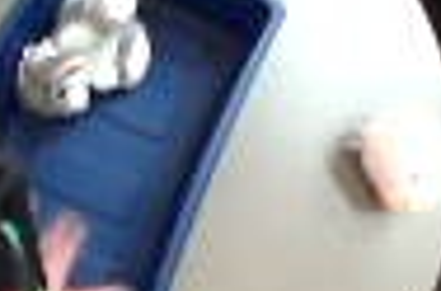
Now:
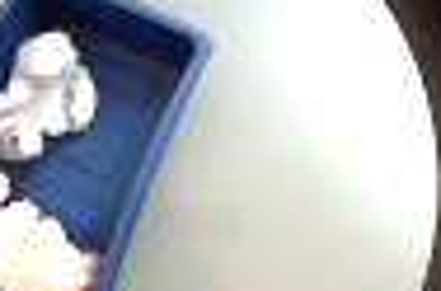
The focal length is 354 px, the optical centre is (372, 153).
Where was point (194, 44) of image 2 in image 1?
[269, 6]
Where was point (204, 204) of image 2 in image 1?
[255, 169]
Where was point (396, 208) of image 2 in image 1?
[425, 180]
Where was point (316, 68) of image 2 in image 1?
[357, 45]
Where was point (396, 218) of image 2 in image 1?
[425, 189]
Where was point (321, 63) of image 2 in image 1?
[361, 41]
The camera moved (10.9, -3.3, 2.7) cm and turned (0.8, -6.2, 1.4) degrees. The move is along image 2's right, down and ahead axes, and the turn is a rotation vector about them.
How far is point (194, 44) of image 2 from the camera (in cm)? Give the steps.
Same point in image 1: (269, 6)
Lens distortion: too large to triangulate
Depth ≈ 33.2 cm
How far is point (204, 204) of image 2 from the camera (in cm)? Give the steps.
Same point in image 1: (255, 169)
Lens distortion: too large to triangulate
Depth ≈ 40.1 cm
